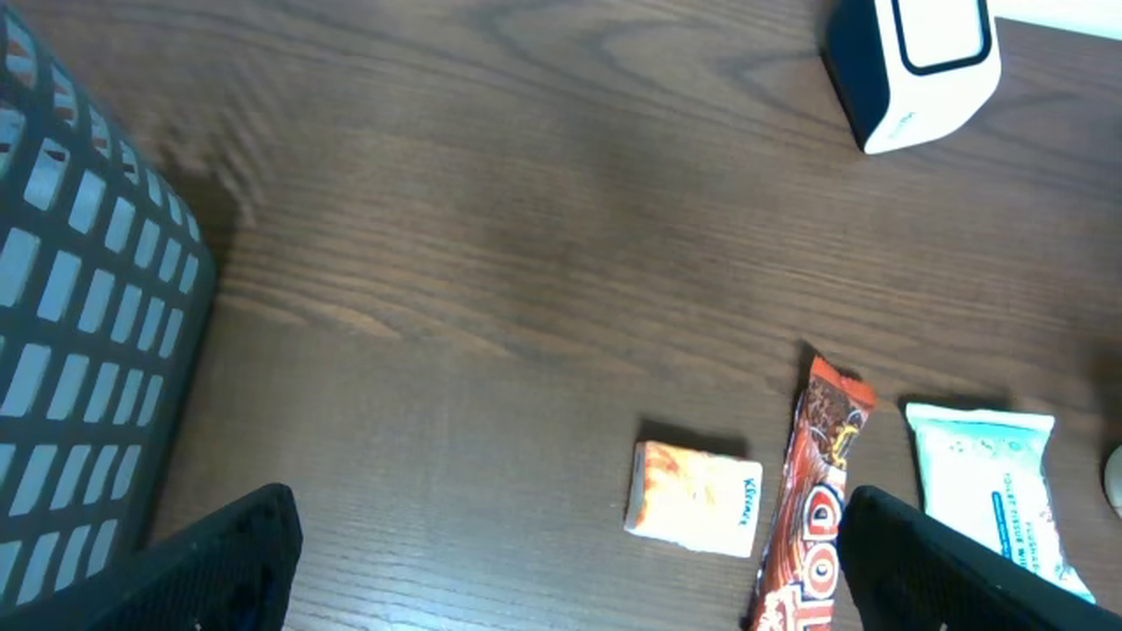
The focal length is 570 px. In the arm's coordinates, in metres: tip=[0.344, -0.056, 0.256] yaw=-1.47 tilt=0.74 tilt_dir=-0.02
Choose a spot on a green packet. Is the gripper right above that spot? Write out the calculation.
Green packet: at (979, 446)
Where the gripper would land: (513, 489)
Error right in the picture ≈ 0.290 m
Error up in the picture ≈ 0.028 m
Picture right, in the arm's axes = (cos(yaw), sin(yaw)) = (cos(-1.47), sin(-1.47)) = (0.101, -0.995)
Picture up, in the arm's axes = (-sin(yaw), cos(yaw)) = (0.995, 0.101)
Move = error right × picture right + error up × picture up = 0.290 × (0.101, -0.995) + 0.028 × (0.995, 0.101) = (0.057, -0.286) m
Target = tip + move = (0.344, -0.056) + (0.057, -0.286) = (0.401, -0.342) m
Distance to move = √(0.057² + (-0.286)²) = 0.292 m
Lined up (within 0.02 m)? 0.292 ≥ 0.02, so no
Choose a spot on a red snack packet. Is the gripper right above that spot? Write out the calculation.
Red snack packet: at (800, 575)
Where the gripper would land: (513, 489)
Error right in the picture ≈ 0.167 m
Error up in the picture ≈ -0.047 m
Picture right, in the arm's axes = (cos(yaw), sin(yaw)) = (cos(-1.47), sin(-1.47)) = (0.101, -0.995)
Picture up, in the arm's axes = (-sin(yaw), cos(yaw)) = (0.995, 0.101)
Move = error right × picture right + error up × picture up = 0.167 × (0.101, -0.995) + (-0.047) × (0.995, 0.101) = (-0.030, -0.171) m
Target = tip + move = (0.344, -0.056) + (-0.030, -0.171) = (0.314, -0.227) m
Distance to move = √((-0.030)² + (-0.171)²) = 0.174 m
Lined up (within 0.02 m)? 0.174 ≥ 0.02, so no
